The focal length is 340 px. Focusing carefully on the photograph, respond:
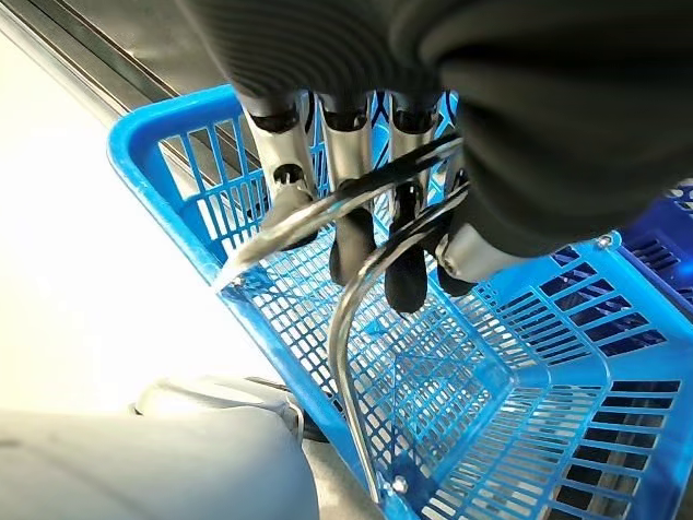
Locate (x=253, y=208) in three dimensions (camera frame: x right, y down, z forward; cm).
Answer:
(-9.7, -5.3, 35.9)

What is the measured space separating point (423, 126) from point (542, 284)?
299 millimetres

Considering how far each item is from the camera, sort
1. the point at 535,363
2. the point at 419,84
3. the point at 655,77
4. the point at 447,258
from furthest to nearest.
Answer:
the point at 535,363 → the point at 447,258 → the point at 419,84 → the point at 655,77

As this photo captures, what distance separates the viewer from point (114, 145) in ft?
0.743

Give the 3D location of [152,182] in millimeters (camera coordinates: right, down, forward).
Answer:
(-139, -55, 252)

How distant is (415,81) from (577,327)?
1.182ft

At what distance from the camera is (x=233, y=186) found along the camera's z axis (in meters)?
0.328

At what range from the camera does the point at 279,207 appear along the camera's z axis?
12.1cm

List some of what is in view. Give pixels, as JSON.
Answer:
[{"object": "chrome wire handle", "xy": [341, 337]}]

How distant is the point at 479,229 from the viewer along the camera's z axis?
8.6 centimetres

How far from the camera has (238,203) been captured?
1.167ft

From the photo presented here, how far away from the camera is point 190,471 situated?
0.149 meters

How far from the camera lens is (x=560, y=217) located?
6.5 centimetres

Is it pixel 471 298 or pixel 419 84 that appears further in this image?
pixel 471 298

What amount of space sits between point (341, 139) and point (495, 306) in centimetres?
35.0

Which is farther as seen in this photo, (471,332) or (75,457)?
(471,332)

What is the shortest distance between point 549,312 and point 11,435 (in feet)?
1.348

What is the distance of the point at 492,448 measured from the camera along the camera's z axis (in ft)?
1.107
